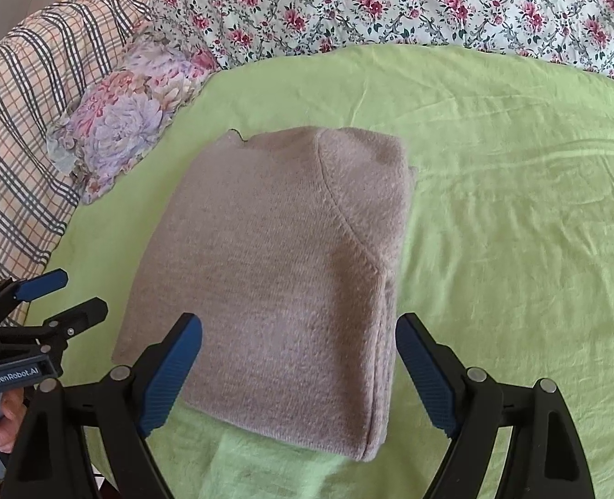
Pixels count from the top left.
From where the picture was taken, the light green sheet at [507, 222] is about 21.4 centimeters away.
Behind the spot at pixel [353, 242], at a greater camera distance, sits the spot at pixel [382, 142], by 7.0 centimeters.
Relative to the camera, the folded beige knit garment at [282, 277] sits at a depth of 18.9 centimeters.
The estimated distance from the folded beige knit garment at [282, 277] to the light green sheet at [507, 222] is 20.9 centimeters.
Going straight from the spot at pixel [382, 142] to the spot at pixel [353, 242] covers 12.9 centimeters.
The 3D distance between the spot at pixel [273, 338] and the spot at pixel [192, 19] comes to 68.9 centimeters.
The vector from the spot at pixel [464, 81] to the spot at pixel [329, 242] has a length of 34.5 centimeters.
